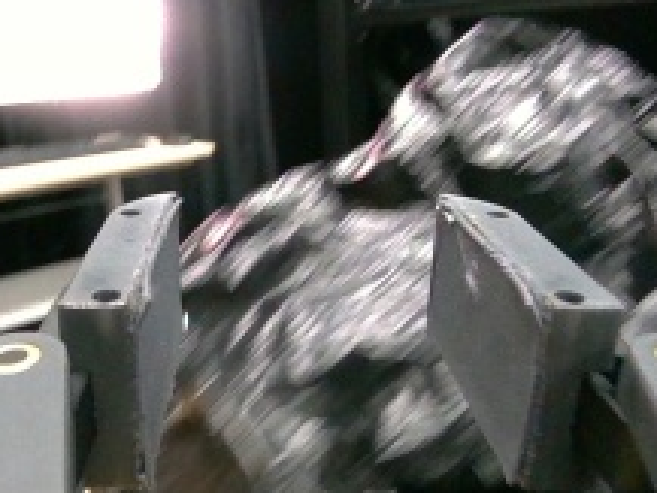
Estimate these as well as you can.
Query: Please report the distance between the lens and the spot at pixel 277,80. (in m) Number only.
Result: 2.269
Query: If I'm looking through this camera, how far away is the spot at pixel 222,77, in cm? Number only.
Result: 216.4
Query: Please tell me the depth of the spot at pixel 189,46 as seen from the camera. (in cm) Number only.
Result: 207.7
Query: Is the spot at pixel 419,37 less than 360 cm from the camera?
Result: yes
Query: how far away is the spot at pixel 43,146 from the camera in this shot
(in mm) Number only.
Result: 1682
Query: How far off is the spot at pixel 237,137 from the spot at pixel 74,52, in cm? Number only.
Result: 65.3
